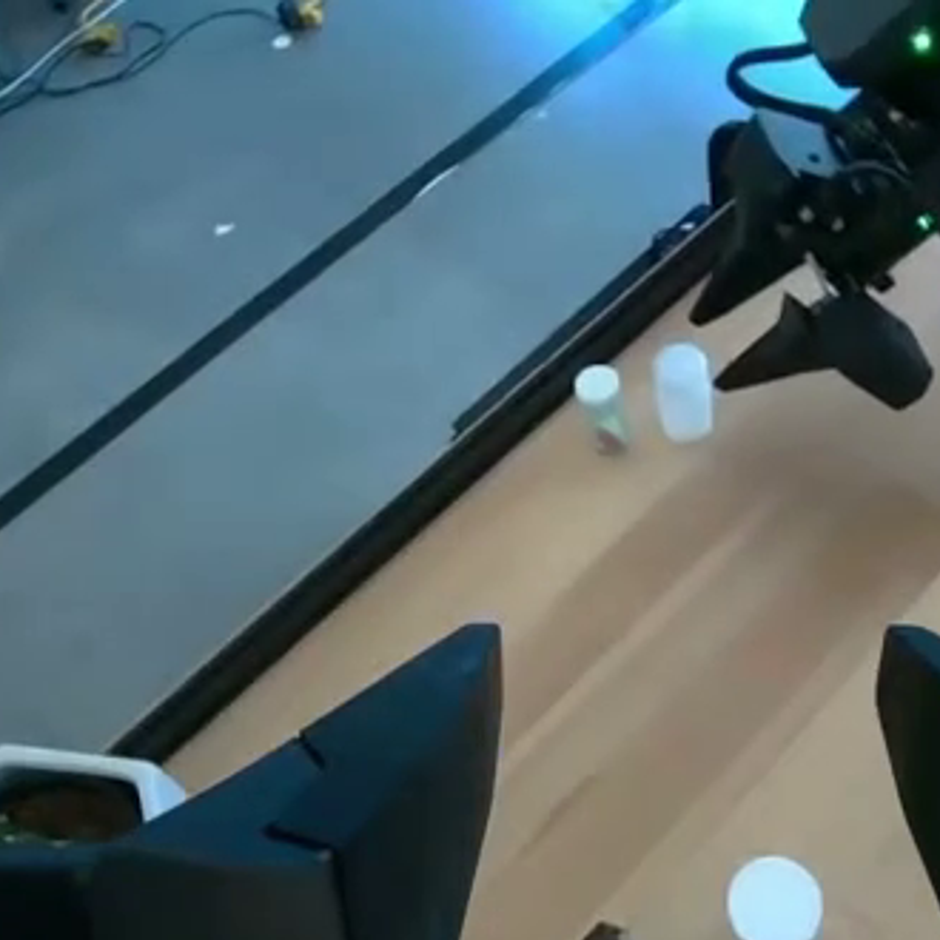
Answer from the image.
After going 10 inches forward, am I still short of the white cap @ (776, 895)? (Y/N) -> N.
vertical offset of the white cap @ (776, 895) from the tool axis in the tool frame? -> Down: 5.2 inches.
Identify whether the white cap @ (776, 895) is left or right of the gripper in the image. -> Right.
